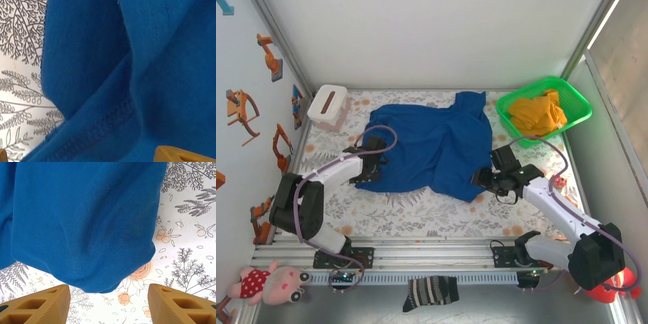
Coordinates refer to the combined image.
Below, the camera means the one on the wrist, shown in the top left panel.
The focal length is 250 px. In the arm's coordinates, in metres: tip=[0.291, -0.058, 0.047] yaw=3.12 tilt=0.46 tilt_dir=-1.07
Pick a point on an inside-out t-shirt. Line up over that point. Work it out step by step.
Inside-out t-shirt: pixel (181, 41)
Spot straight below the gripper: (90, 143)
Offset right in the picture ≈ 0.039 m
Offset up in the picture ≈ 0.045 m
Picture right, in the arm's axes = (cos(yaw), sin(yaw)) = (cos(3.12), sin(3.12)) = (-1.000, 0.022)
Picture up, in the arm's axes = (-sin(yaw), cos(yaw)) = (-0.022, -1.000)
Move = offset right * picture right + offset up * picture up = 0.039 * (-1.000, 0.022) + 0.045 * (-0.022, -1.000) = (-0.040, -0.044) m
New position = tip + move = (0.291, -0.058) + (-0.040, -0.044) = (0.251, -0.102) m
Distance to move = sqrt((-0.040)^2 + (-0.044)^2) = 0.059 m
Lined up to begin with (within 0.02 m)? 0.059 >= 0.02, so no
